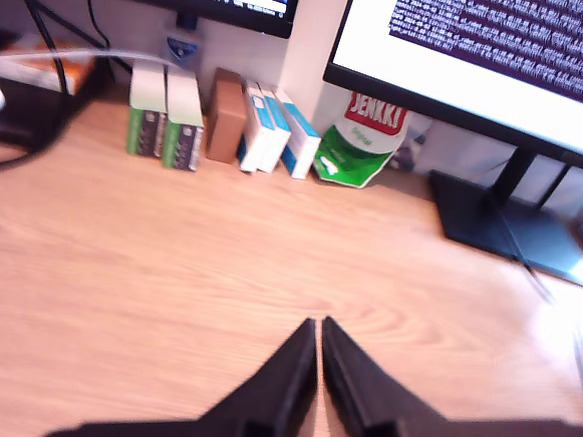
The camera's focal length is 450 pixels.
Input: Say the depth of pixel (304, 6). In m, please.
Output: roughly 0.558 meters
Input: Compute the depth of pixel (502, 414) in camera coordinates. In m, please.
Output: roughly 0.302 meters
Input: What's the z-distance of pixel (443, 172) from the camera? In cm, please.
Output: roughly 65.0 centimeters
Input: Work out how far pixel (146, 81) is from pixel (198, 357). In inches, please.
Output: roughly 12.7 inches
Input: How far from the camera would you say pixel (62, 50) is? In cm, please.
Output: roughly 50.8 centimeters
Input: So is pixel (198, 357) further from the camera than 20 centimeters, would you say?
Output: yep
